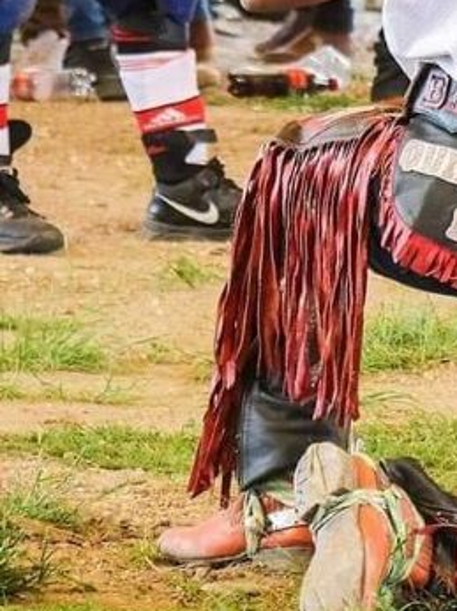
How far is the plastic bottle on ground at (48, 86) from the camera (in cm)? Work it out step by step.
Edges: (11, 85), (92, 85)
Actual span: about 22.3 cm
Span in pixels = 92 - 11 = 81 px
Focal length: about 4600 px
Distance = focal length * actual span / span in pixels = 4600 * 22.3 / 81 = 1266.4 cm
